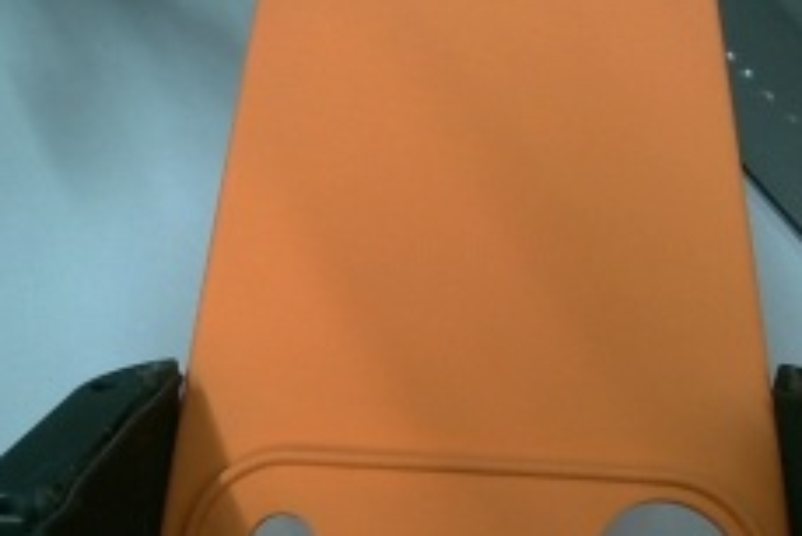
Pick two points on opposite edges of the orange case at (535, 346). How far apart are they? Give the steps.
Real size ≈ 6.3 cm
Edge pixels: (194, 346), (761, 346)
Apparent size = 761 - 194 = 567 px
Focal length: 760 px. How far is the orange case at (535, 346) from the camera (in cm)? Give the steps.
Depth = focal length * real size / apparent size = 760 * 6.3 / 567 = 8.4 cm
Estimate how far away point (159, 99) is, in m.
0.189
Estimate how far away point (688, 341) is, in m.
0.084
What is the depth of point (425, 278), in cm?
8.7
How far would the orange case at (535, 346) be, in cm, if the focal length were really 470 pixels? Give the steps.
Depth = focal length * real size / apparent size = 470 * 6.3 / 567 = 5.2 cm
